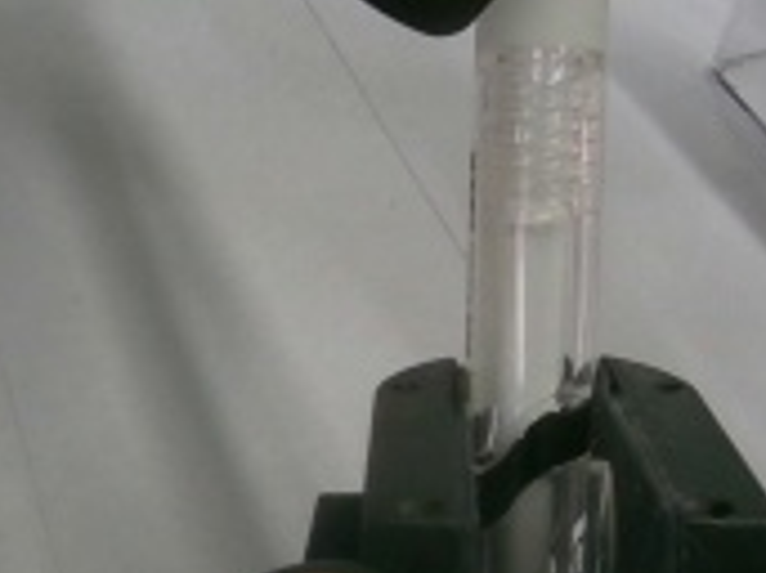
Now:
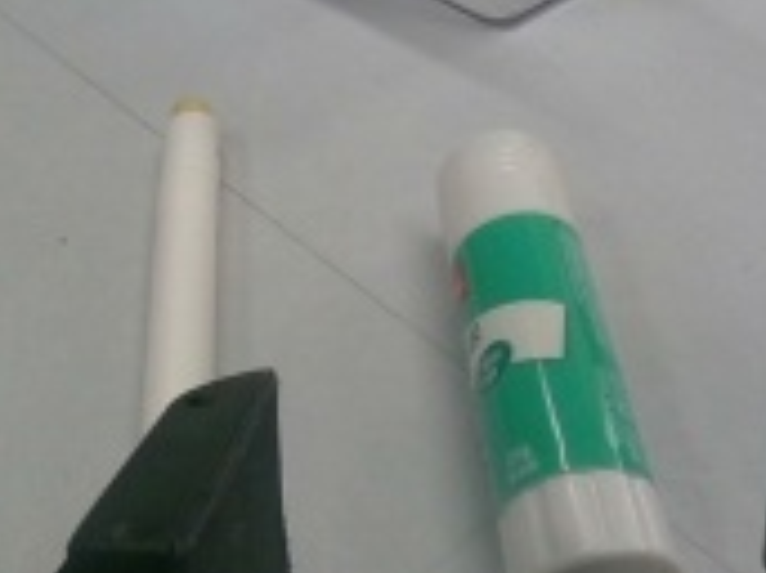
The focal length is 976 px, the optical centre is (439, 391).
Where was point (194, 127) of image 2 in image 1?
hidden
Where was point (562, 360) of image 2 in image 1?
out of view
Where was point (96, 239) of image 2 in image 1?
out of view
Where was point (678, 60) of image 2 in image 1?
out of view
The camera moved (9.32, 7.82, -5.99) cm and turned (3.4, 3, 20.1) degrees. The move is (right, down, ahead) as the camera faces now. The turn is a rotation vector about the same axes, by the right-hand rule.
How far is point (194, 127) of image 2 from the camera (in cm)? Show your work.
Same point in image 1: hidden, so can't triangulate
Estimated depth ≈ 22.1 cm
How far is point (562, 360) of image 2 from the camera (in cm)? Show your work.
Same point in image 1: out of view, so can't triangulate
Estimated depth ≈ 15.4 cm
